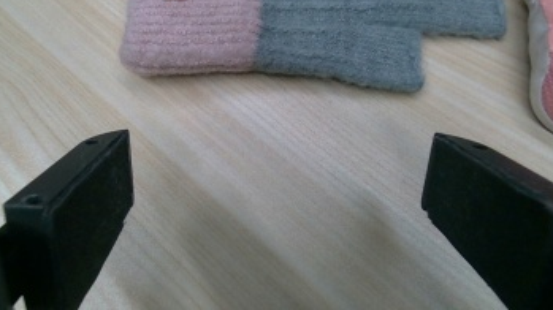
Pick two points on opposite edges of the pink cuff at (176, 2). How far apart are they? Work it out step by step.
True size ≈ 5.4 cm
Edge pixels: (129, 2), (260, 2)
Size in the image = 260 − 129 = 131 px
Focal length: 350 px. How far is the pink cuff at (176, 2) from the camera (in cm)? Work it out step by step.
Distance = focal length × true size / size in the image = 350 × 5.4 / 131 = 14.4 cm
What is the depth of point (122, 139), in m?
0.08
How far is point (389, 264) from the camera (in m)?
0.11
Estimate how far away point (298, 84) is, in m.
0.14
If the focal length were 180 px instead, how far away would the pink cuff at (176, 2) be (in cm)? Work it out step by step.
Distance = focal length × true size / size in the image = 180 × 5.4 / 131 = 7.4 cm
